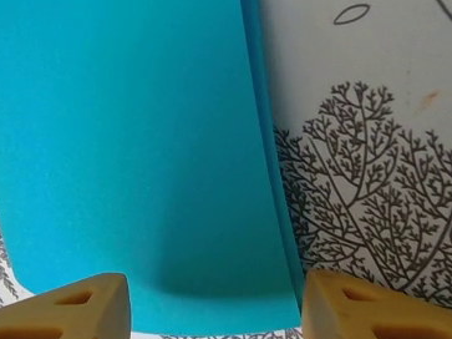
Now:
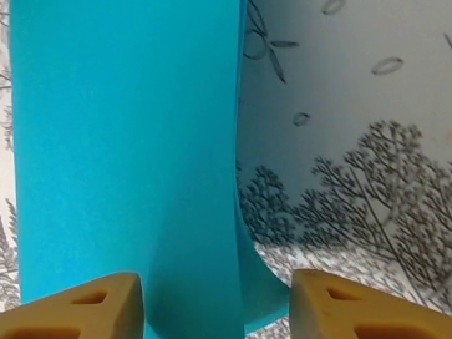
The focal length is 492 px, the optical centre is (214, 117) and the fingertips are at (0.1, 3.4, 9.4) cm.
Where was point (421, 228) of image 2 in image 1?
[393, 210]
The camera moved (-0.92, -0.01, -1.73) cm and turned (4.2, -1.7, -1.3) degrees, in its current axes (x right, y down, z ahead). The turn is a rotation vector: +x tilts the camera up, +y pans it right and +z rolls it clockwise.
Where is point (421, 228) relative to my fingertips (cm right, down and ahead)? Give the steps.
Match in image 1: (393, 210)
Lens distortion: small
With the camera's turn undone = (393, 210) rotated by (-4.2, 1.7, 1.3) degrees = (410, 254)
Disparity in y = 254 - 228 = 26 px
Pixels from centre = 254 - 117 = 137 px
Depth = (focal length × move down - pixels from centre × move ahead) / disparity = (492 × (-0.01) - 137 × (-1.73)) / 26 = (-4.92 - (-237.01)) / 26 = 232.09 / 26 = 8.9 cm
Right of the camera = (x - centre x) × depth / focal length = (421 - 214) × 8.9 / 492 = 3.7 cm
Down from the camera = (y - centre y) × depth / focal length = (228 - 117) × 8.9 / 492 = 2.0 cm
Offset = (right, down, depth) - fingertips = (3.7, 2.0, 8.9) - (0.1, 3.4, 9.4) = (3.6, -1.4, -0.5) cm
Between the fingers? maybe
